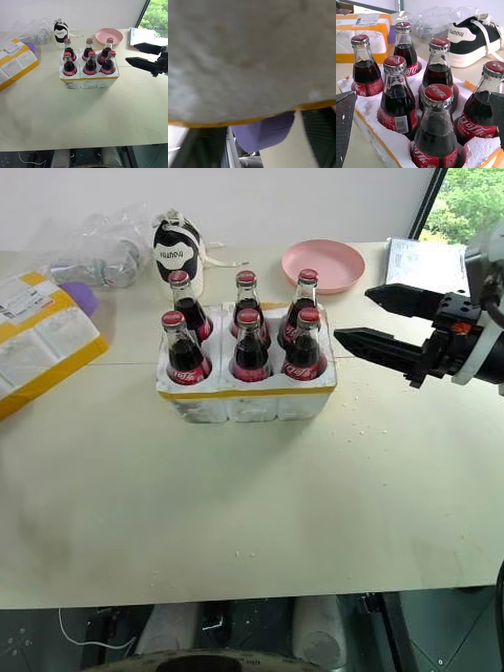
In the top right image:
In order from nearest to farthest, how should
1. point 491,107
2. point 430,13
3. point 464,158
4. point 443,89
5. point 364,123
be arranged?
point 491,107
point 443,89
point 464,158
point 364,123
point 430,13

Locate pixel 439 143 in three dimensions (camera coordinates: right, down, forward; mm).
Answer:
(19, 59, 191)

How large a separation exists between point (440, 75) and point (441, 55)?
32 millimetres

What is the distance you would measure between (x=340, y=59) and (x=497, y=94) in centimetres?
54.3

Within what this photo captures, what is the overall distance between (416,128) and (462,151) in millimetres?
72

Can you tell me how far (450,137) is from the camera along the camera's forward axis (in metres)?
0.195

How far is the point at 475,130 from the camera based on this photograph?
24.3cm

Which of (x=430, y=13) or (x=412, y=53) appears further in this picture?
(x=430, y=13)

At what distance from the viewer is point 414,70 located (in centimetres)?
36.1

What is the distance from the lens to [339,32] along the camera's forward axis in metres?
0.516

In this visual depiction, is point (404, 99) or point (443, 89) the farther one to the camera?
point (404, 99)

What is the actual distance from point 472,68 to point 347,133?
49.0cm

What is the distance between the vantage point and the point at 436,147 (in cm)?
19.2

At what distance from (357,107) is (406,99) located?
0.086m

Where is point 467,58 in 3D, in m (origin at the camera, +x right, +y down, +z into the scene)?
(0.130, -0.071, 0.543)

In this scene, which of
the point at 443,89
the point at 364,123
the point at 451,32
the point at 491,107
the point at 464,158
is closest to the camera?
the point at 491,107

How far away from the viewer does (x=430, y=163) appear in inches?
7.95

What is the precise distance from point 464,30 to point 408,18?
287 millimetres

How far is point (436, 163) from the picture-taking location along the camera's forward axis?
0.658 ft

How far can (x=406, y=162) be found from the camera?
0.205 meters

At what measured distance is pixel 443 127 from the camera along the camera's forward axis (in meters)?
0.187

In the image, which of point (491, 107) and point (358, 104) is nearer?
point (491, 107)

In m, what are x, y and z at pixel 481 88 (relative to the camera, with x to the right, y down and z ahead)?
(0.072, 0.005, 0.236)
